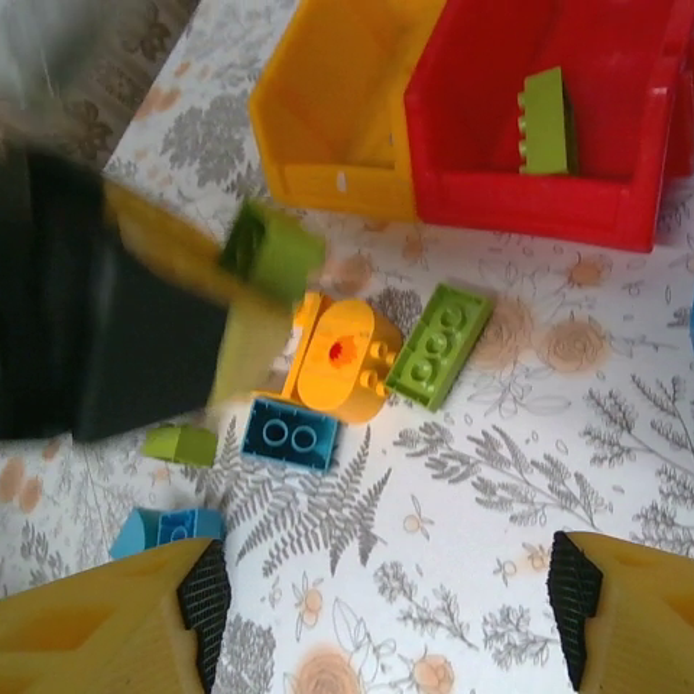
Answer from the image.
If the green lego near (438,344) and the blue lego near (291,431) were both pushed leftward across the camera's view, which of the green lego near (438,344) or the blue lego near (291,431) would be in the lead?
the blue lego
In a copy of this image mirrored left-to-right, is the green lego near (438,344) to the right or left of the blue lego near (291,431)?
left
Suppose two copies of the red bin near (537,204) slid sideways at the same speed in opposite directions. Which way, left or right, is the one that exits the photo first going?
right
